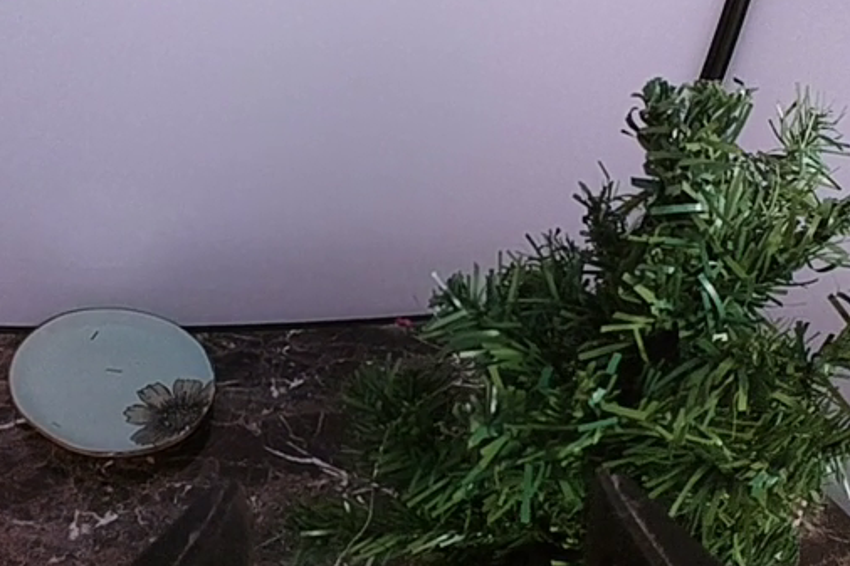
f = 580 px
The left/right gap between the gripper fingers and the tree measures 0.072m right.
The fingertips would draw even with the tree after a forward move of 0.057m.
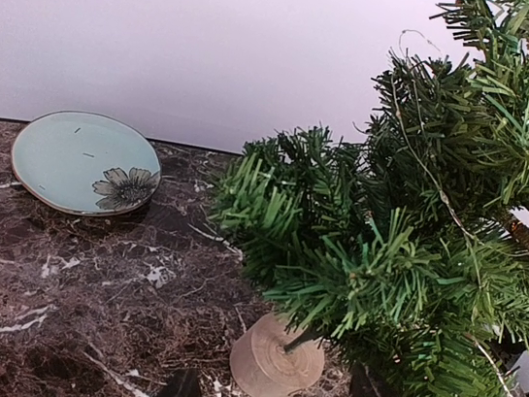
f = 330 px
The left/right gap between the gripper fingers and the pale blue plate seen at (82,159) measures 0.240m left.
The fingertips would draw even with the pale blue plate after a forward move of 0.305m.
